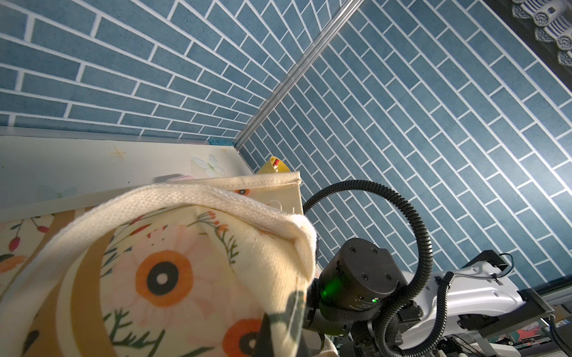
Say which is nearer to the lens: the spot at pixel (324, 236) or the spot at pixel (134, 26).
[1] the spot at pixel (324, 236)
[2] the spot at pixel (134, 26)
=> 2
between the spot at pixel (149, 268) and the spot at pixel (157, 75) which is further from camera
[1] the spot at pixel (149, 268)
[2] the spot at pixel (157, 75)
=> 2
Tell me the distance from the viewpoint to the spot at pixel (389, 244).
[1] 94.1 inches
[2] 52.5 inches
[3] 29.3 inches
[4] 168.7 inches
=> 3
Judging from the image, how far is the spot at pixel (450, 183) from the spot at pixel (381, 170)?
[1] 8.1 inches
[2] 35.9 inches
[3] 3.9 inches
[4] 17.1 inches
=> 1
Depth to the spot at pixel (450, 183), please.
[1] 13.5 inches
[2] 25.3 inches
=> 2
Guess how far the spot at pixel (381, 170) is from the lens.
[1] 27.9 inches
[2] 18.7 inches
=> 1
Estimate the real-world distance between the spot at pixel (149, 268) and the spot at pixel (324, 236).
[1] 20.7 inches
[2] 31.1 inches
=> 2
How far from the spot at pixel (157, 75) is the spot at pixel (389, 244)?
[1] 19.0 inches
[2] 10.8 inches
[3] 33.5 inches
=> 3
